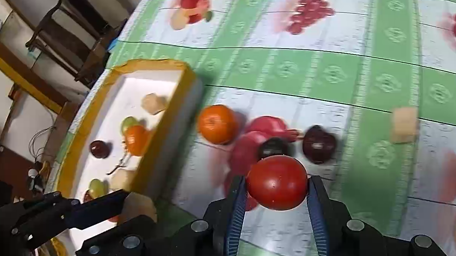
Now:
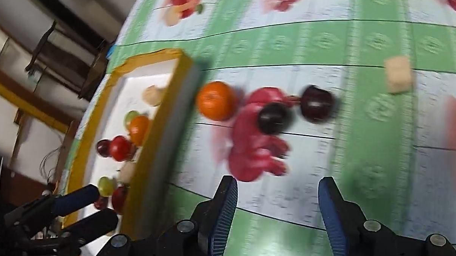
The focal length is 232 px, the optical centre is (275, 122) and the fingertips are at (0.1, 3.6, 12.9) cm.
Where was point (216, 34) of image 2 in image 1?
[223, 47]
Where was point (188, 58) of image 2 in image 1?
[191, 71]
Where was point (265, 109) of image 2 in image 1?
[267, 142]
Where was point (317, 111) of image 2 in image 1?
[319, 152]
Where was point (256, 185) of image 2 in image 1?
[251, 215]
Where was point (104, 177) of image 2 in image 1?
[96, 179]
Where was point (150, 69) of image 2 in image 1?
[151, 75]
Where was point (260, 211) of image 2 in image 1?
[252, 241]
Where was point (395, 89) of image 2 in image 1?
[398, 140]
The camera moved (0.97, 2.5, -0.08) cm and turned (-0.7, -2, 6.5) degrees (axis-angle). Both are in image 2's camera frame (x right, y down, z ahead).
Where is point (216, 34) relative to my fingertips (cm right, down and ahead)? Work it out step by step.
Same point in image 1: (223, 47)
Lens distortion: too large to triangulate
Estimated depth ≈ 28.7 cm
Right of the camera ≈ -7.8 cm
Down from the camera ≈ -11.8 cm
Offset = (right, down, depth) − fingertips = (-7.8, -11.8, 28.7) − (0.1, 3.6, 12.9) = (-7.9, -15.4, 15.8) cm
Between the fingers? no
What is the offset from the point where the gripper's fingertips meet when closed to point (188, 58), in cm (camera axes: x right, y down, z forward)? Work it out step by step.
Same point in image 1: (191, 71)
Lens distortion: too large to triangulate
Estimated depth ≈ 23.5 cm
Right of the camera ≈ -9.5 cm
Down from the camera ≈ -7.0 cm
Offset = (right, down, depth) − fingertips = (-9.5, -7.0, 23.5) − (0.1, 3.6, 12.9) = (-9.6, -10.6, 10.6) cm
Between the fingers? no
